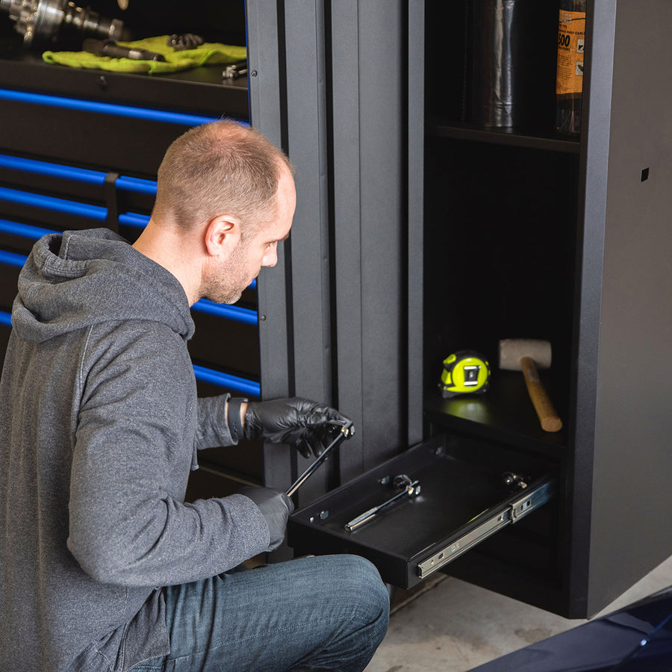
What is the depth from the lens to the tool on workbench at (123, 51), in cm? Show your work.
Edges: (82, 45), (164, 56)
Physical size parallel to the image plane: about 13.9 cm
Apparent size = sqrt((164 - 82)^2 + (56 - 45)^2) = 83 px
Focal length: about 1630 px
Depth = focal length * physical size / apparent size = 1630 * 13.9 / 83 = 273.0 cm
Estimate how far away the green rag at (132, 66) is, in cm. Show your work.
Edges: (50, 63), (244, 46)
Physical size parallel to the image plane: about 31.9 cm
Apparent size = sqrt((244 - 50)^2 + (63 - 46)^2) = 195 px
Depth = focal length * physical size / apparent size = 1630 * 31.9 / 195 = 266.7 cm
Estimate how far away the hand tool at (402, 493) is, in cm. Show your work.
Edges: (344, 525), (419, 483)
Physical size parallel to the image plane: about 13.8 cm
Apparent size = sqrt((419 - 344)^2 + (525 - 483)^2) = 86 px
Depth = focal length * physical size / apparent size = 1630 * 13.8 / 86 = 261.6 cm
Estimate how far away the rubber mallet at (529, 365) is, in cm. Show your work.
Edges: (532, 339), (545, 432)
Physical size parallel to the image plane: about 16.8 cm
Apparent size = sqrt((545 - 532)^2 + (432 - 339)^2) = 94 px
Depth = focal length * physical size / apparent size = 1630 * 16.8 / 94 = 291.3 cm
